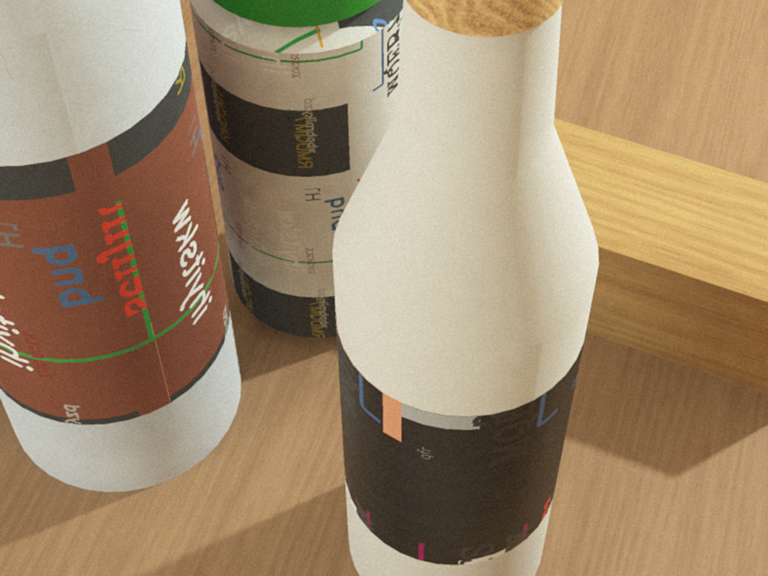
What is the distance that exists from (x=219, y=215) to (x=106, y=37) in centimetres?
20.6

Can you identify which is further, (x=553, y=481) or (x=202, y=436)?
(x=202, y=436)

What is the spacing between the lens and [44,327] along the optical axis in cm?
34.7

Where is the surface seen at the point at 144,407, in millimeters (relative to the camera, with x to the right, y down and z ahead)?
(-70, 35, 384)

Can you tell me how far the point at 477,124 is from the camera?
246 mm

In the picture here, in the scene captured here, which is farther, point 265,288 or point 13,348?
point 265,288

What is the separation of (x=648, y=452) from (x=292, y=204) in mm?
140

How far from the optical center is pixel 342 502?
41.4 centimetres

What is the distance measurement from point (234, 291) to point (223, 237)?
0.084 feet

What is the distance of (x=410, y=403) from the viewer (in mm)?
299

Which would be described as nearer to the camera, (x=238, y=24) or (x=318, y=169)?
(x=238, y=24)

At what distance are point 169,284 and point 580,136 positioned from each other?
16.4cm

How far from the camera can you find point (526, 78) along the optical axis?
24.0 centimetres

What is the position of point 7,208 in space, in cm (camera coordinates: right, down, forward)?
(-8.8, -1.9, 30.9)

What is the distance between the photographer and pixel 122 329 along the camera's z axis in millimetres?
354

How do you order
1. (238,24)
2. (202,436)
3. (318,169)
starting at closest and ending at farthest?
(238,24) → (318,169) → (202,436)

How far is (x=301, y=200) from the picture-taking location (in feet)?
1.28

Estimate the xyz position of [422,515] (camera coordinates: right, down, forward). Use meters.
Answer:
(0.010, 0.058, 0.338)

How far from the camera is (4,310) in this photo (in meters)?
0.34

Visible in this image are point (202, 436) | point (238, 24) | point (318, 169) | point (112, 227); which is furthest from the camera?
point (202, 436)

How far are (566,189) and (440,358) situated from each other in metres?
0.04

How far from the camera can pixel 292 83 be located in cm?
35.4

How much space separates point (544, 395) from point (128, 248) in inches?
4.36
